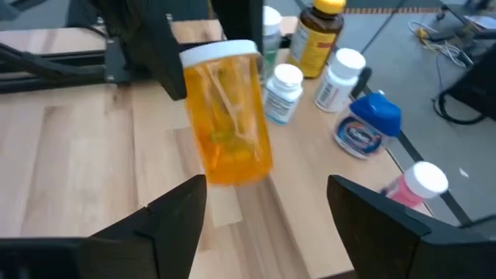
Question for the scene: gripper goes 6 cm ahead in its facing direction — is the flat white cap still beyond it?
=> No
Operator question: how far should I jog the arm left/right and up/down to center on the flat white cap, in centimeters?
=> left: 2.2 / up: 5.3
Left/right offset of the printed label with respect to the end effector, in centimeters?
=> right: 14.8
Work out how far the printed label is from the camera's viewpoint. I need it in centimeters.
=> 34.7
